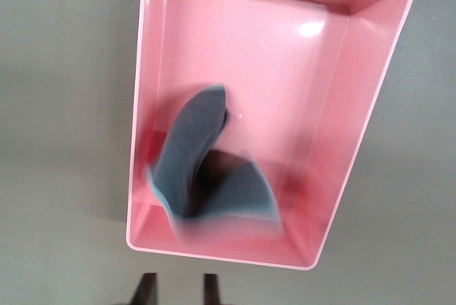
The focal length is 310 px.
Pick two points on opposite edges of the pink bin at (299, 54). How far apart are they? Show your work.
Physical size ≈ 24.1 cm
Opposite edges: (134, 113), (364, 128)
Size in pixels = √((364 - 134)² + (128 - 113)²) = 230 px
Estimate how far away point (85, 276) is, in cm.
52.0
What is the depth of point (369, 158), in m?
0.436
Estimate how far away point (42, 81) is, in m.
0.396
